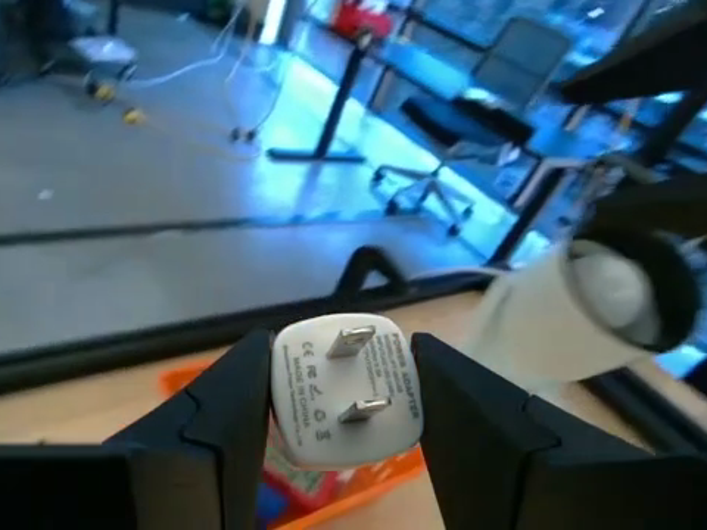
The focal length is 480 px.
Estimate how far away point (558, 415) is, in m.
0.07
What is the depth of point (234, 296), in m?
1.80
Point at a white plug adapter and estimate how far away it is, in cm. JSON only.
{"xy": [343, 390], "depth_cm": 9.1}
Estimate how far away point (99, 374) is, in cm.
33.4
